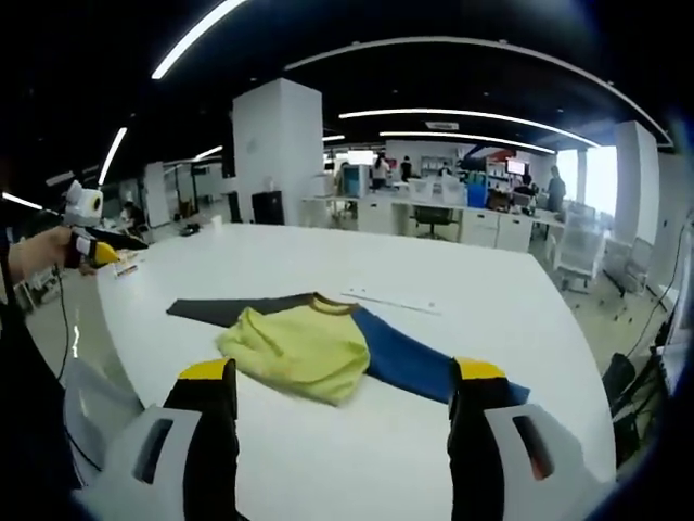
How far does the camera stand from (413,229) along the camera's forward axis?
3296mm

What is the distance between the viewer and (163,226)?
471.6 centimetres

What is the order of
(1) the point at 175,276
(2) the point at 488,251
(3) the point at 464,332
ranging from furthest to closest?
(2) the point at 488,251 → (1) the point at 175,276 → (3) the point at 464,332

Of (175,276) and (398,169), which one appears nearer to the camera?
(175,276)

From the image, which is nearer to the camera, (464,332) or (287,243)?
(464,332)

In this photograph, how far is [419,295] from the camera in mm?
621

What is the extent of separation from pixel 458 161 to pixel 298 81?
4.875 m

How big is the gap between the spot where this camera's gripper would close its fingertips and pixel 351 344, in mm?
311

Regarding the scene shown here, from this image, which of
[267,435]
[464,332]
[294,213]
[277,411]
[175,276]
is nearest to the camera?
[267,435]

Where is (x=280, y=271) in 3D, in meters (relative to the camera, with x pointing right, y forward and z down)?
(-0.223, 0.802, 0.038)

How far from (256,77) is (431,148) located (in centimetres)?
521.0

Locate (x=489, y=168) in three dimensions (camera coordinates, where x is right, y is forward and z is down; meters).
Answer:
(3.785, 4.694, -2.383)

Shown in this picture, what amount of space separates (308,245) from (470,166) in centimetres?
590.7

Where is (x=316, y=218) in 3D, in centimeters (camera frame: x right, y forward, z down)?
(-39.5, 336.4, -63.2)

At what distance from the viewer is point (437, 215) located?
302.1cm

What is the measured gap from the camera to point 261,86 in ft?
7.919

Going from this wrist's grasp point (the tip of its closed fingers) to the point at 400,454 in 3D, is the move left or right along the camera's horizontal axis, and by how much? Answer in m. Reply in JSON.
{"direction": "right", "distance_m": 0.069}

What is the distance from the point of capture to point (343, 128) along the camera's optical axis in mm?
5698

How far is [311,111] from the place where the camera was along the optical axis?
9.810 feet

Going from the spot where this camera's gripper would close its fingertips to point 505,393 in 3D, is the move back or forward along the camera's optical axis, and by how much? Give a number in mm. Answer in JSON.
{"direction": "back", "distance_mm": 64}

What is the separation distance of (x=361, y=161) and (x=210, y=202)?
4.149 m

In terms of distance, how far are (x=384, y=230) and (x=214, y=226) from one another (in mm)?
1730

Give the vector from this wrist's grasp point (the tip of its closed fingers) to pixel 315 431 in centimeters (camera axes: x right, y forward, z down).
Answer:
(-5.3, 14.5, 19.9)

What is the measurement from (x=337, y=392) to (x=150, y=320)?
0.606 meters

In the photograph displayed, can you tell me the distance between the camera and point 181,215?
516.6 centimetres

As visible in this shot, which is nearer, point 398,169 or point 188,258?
point 188,258

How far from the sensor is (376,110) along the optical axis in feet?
13.878
